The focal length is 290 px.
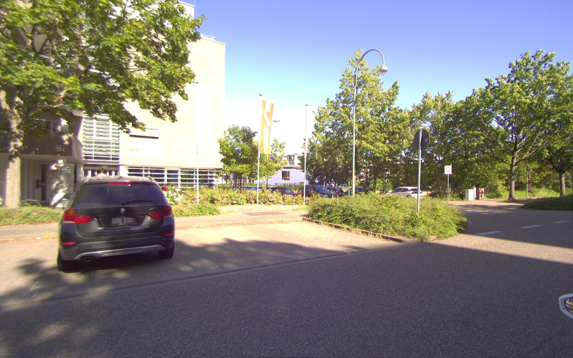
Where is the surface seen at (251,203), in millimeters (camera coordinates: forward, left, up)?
(14910, 1903, -1116)

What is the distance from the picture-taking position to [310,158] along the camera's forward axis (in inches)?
1738

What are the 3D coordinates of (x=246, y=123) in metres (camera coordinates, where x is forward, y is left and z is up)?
(18.83, 2.70, 3.53)

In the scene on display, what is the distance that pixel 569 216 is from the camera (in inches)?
532

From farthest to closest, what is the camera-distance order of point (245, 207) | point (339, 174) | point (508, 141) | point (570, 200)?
1. point (339, 174)
2. point (508, 141)
3. point (570, 200)
4. point (245, 207)

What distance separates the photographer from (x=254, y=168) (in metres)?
17.5

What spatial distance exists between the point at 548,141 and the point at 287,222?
1183 inches

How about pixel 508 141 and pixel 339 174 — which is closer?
pixel 508 141

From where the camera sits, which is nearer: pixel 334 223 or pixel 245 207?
pixel 334 223

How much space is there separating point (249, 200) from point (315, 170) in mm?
28271

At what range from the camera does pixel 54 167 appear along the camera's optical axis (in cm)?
1375

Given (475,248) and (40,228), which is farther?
(40,228)

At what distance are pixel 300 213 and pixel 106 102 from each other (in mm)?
7957

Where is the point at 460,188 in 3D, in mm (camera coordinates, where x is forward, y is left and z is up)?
(32045, -18739, -806)

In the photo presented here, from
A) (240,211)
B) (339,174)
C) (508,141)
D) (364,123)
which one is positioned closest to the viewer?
(240,211)

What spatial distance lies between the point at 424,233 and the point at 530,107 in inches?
813

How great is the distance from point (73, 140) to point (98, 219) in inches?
551

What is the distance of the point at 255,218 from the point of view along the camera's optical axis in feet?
33.6

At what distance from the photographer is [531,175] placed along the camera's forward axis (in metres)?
36.1

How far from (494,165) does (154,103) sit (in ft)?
112

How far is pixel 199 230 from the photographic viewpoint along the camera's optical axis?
8.37 meters

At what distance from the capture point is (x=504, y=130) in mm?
27406

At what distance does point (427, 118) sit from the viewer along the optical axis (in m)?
31.3
